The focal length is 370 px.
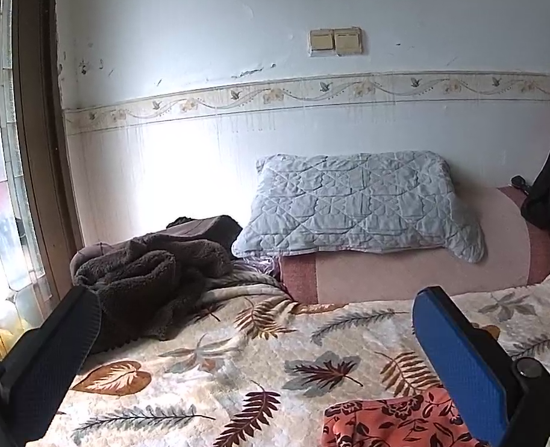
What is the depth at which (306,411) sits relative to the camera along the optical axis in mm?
580

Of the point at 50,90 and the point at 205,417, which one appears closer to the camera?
the point at 205,417

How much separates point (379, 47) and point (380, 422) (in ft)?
3.460

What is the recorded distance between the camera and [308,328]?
84.3cm

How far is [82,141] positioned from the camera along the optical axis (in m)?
1.327

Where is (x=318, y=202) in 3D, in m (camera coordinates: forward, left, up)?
(0.948, -0.113, 0.052)

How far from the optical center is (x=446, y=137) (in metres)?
1.109

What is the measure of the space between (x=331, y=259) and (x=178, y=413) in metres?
0.561

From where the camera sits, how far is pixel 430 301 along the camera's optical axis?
108 mm

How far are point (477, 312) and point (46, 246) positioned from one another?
4.576 feet

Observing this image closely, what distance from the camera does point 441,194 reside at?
0.895 metres

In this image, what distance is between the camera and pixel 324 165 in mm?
1093

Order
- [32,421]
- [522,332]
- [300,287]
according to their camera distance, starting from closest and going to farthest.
[32,421] → [522,332] → [300,287]

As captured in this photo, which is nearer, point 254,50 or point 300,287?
point 300,287

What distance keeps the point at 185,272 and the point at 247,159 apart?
1.538ft

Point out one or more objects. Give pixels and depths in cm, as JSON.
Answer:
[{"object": "leaf-patterned sofa cover", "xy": [196, 407], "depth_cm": 58.4}, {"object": "grey quilted pillow", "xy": [358, 202], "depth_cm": 92.0}]

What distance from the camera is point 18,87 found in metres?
0.984

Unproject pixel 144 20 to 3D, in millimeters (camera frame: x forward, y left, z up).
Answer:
(1140, 473, 735)
